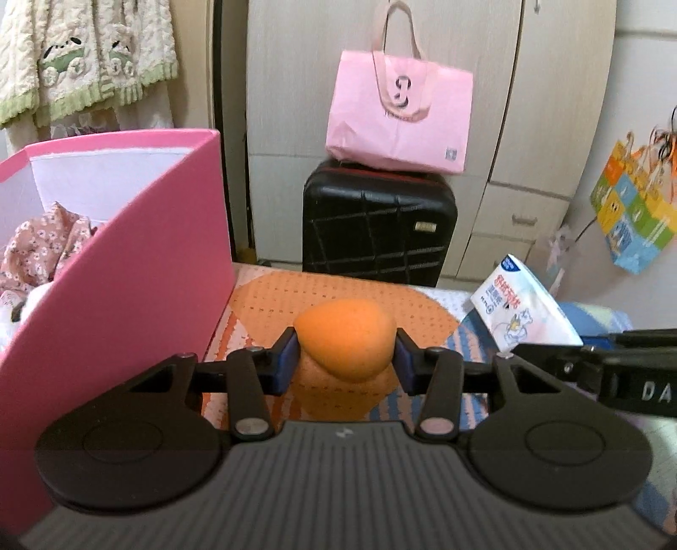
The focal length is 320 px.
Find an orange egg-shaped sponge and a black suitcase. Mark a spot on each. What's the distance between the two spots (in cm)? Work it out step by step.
Orange egg-shaped sponge: pixel (349, 335), depth: about 13.4 cm
Black suitcase: pixel (370, 224), depth: about 69.2 cm
Gap in the image plane: about 12.8 cm
Depth gap = 69.2 - 13.4 = 55.8 cm
Straight-line distance = sqrt(gap in the image plane^2 + depth gap^2) = sqrt(12.8^2 + 55.8^2) = 57.2 cm
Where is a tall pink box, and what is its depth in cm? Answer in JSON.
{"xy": [147, 291], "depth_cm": 10.4}
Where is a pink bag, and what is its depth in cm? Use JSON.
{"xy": [400, 113], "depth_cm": 63.9}
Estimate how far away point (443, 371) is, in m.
0.09
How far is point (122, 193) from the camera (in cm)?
17.3
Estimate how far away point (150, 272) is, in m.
0.11
